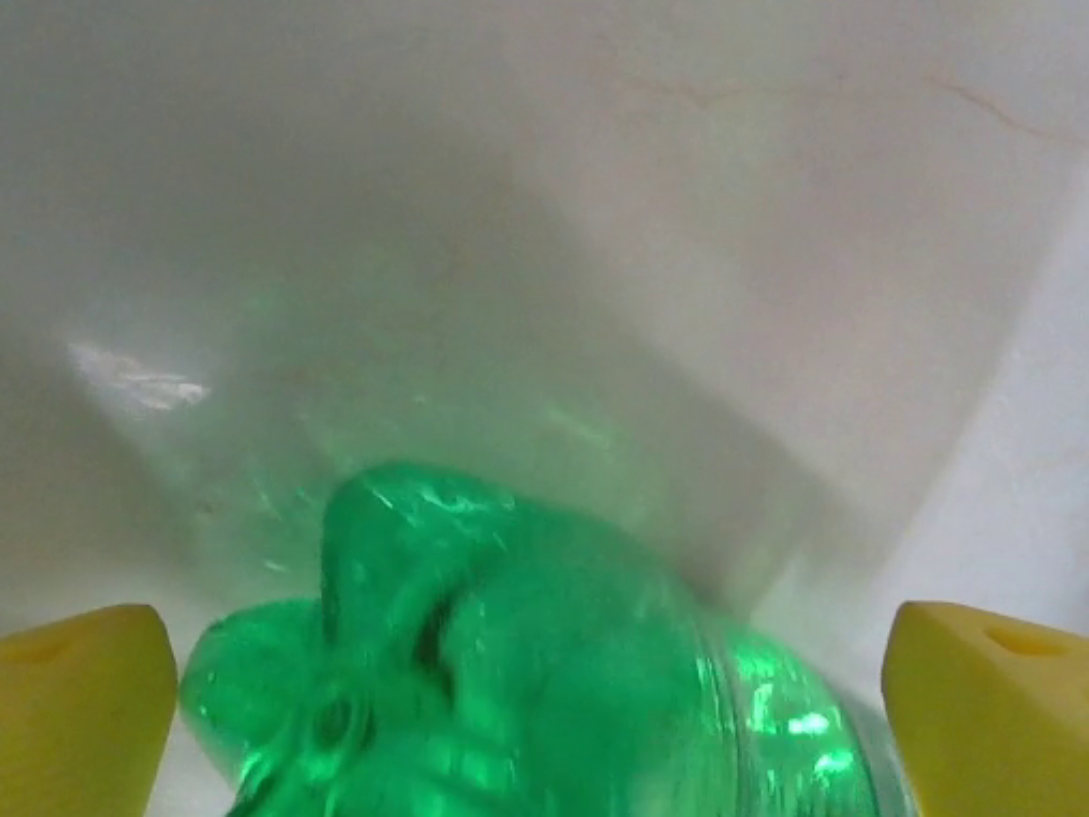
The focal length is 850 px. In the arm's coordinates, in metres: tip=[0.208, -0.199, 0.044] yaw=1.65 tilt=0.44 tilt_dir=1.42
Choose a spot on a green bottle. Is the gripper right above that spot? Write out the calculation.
Green bottle: at (498, 676)
Where the gripper would land: (525, 645)
Gap right in the image ≈ -0.004 m
Gap up in the image ≈ 0.000 m
Image right, in the arm's axes = (cos(yaw), sin(yaw)) = (cos(1.65), sin(1.65)) = (-0.079, 0.997)
Image up, in the arm's axes = (-sin(yaw), cos(yaw)) = (-0.997, -0.079)
Move = gap right · image right + gap up · image up = -0.004 · (-0.079, 0.997) + 0.000 · (-0.997, -0.079) = (0.000, -0.004) m
Target = tip + move = (0.208, -0.199) + (0.000, -0.004) = (0.208, -0.203) m
Distance to move = √(0.000² + (-0.004)²) = 0.004 m
Lined up (within 0.02 m)? 0.004 < 0.02, so yes
